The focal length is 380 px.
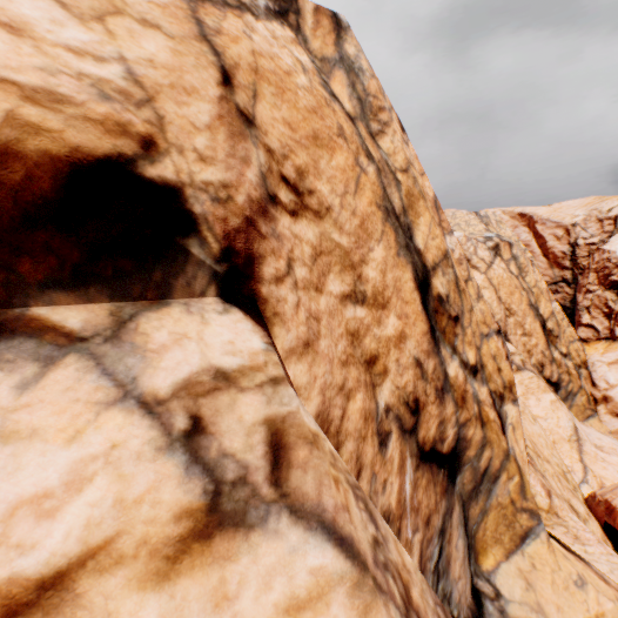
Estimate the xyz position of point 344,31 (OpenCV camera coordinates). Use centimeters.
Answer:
(83, -638, 822)

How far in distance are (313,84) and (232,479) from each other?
22.8 ft

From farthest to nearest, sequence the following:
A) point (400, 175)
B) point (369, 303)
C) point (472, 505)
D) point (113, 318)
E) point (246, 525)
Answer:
point (472, 505), point (400, 175), point (369, 303), point (113, 318), point (246, 525)

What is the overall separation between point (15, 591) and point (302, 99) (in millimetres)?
6771

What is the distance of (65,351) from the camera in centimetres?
320

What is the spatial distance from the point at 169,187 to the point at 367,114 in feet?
20.6

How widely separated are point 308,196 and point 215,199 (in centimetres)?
214

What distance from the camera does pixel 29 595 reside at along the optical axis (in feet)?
7.34

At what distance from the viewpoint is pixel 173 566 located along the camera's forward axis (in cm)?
243

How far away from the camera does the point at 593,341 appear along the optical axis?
3601 centimetres

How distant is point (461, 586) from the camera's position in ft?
28.8

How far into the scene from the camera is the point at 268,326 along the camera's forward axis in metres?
4.56

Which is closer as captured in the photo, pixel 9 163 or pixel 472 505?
pixel 9 163

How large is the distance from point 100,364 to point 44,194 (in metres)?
1.45

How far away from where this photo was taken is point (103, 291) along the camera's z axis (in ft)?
12.2

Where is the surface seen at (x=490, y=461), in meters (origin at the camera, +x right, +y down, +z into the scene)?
(4.80, 3.98, 9.86)

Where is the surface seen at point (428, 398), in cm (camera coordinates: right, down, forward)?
(258, 191, 805)

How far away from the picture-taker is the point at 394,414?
23.0 ft

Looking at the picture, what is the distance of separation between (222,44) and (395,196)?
15.2 ft

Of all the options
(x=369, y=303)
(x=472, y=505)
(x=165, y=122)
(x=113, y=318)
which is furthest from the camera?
(x=472, y=505)

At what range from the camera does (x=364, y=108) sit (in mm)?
8378

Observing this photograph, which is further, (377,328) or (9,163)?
(377,328)

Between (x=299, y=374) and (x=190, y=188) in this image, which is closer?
(x=190, y=188)
